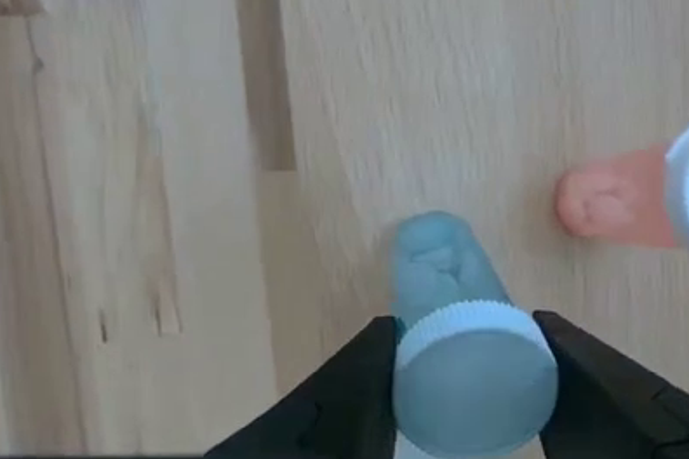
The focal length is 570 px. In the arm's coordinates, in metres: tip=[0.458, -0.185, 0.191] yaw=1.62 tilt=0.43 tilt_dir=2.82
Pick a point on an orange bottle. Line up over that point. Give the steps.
Orange bottle: pixel (684, 197)
Where the gripper would land: (460, 339)
Gap right in the image ≈ 0.036 m
Gap up in the image ≈ 0.026 m
Image right, in the arm's axes = (cos(yaw), sin(yaw)) = (cos(1.62), sin(1.62)) = (-0.049, 0.999)
Image up, in the arm's axes = (-sin(yaw), cos(yaw)) = (-0.999, -0.049)
Move = gap right × image right + gap up × image up = 0.036 × (-0.049, 0.999) + 0.026 × (-0.999, -0.049) = (-0.028, 0.035) m
New position = tip + move = (0.458, -0.185) + (-0.028, 0.035) = (0.430, -0.150) m
Distance to move = √((-0.028)² + 0.035²) = 0.045 m
Lined up before moving (within 0.02 m)? 0.045 ≥ 0.02, so no
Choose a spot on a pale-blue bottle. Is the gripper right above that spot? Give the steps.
Pale-blue bottle: pixel (448, 336)
Where the gripper would land: (460, 339)
Gap right in the image ≈ -0.008 m
Gap up in the image ≈ 0.003 m
Image right, in the arm's axes = (cos(yaw), sin(yaw)) = (cos(1.62), sin(1.62)) = (-0.049, 0.999)
Image up, in the arm's axes = (-sin(yaw), cos(yaw)) = (-0.999, -0.049)
Move = gap right × image right + gap up × image up = -0.008 × (-0.049, 0.999) + 0.003 × (-0.999, -0.049) = (-0.003, -0.008) m
New position = tip + move = (0.458, -0.185) + (-0.003, -0.008) = (0.455, -0.193) m
Distance to move = √((-0.003)² + (-0.008)²) = 0.009 m
Lined up (within 0.02 m)? 0.009 < 0.02, so yes
